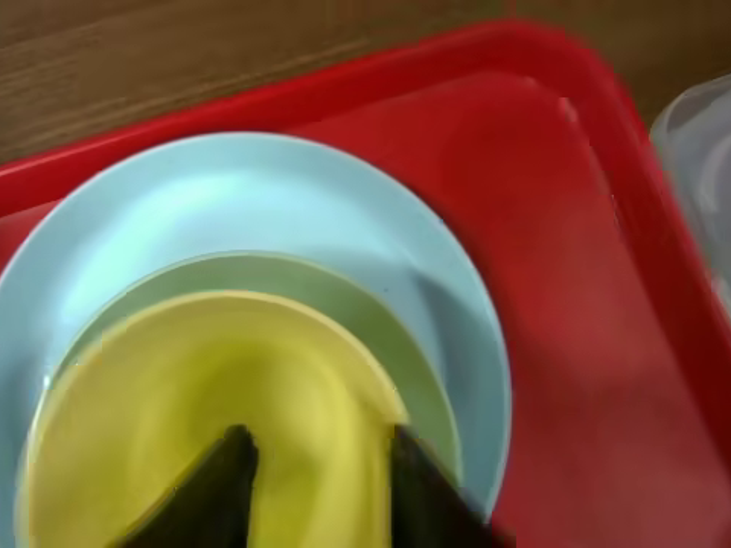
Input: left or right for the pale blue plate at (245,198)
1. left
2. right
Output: 1.
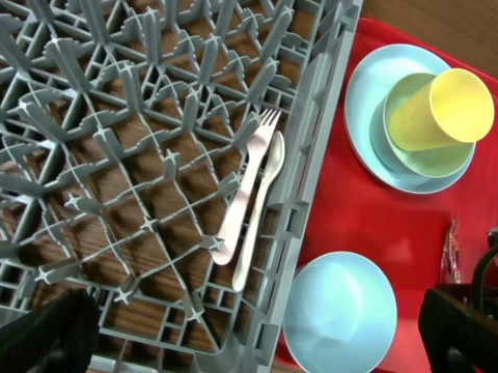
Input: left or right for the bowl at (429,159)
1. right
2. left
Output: 1.
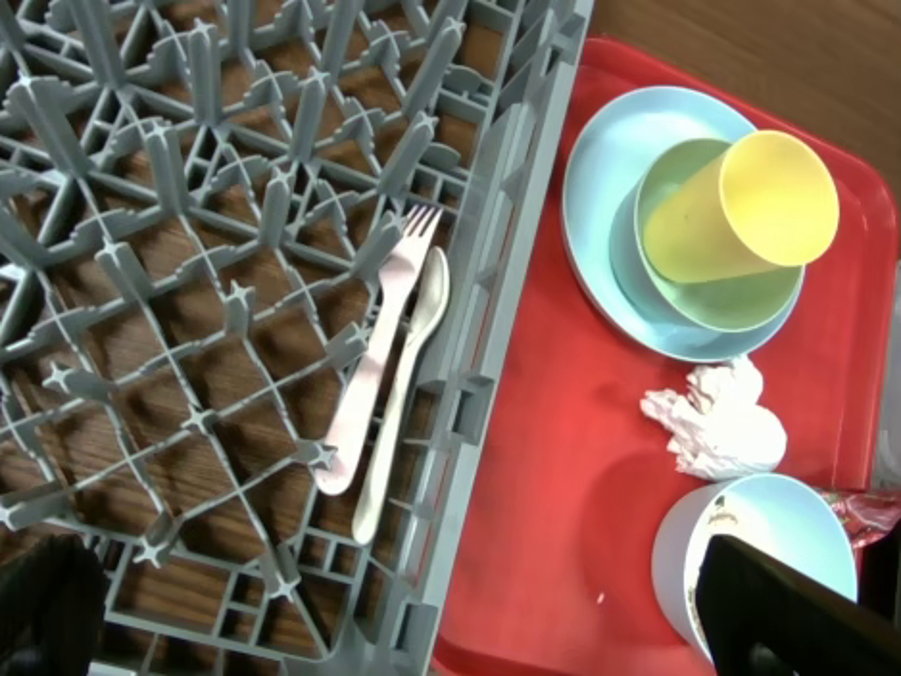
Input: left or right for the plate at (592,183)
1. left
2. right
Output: 2.
